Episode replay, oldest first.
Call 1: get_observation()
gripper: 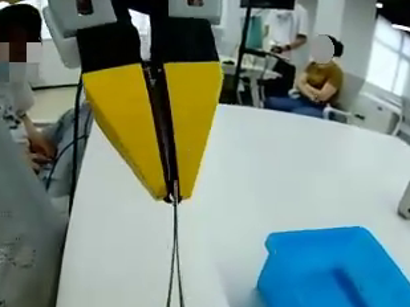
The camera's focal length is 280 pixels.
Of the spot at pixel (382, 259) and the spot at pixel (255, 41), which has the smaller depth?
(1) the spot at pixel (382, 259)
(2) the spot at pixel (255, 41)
(1)
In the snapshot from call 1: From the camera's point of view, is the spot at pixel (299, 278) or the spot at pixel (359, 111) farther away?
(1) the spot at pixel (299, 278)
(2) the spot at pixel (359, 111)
(2)
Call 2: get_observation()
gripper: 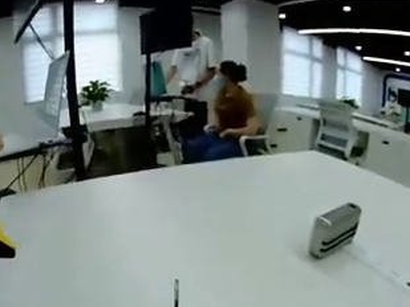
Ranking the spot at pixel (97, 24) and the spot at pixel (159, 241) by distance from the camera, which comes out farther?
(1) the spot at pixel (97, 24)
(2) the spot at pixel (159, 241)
(1)
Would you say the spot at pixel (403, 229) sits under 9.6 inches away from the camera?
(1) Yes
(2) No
(2)
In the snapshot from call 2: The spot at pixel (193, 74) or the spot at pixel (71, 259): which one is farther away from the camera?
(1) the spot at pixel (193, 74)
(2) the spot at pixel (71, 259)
(1)
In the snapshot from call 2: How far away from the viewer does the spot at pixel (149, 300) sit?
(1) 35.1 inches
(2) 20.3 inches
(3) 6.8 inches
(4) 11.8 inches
(4)
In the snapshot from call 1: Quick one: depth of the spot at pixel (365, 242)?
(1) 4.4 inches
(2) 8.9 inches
(2)
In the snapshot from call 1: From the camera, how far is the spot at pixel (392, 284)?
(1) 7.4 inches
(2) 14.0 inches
(1)
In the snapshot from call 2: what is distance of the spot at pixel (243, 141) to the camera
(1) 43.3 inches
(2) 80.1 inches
(2)
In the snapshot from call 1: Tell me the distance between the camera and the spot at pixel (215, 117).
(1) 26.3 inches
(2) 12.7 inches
(1)
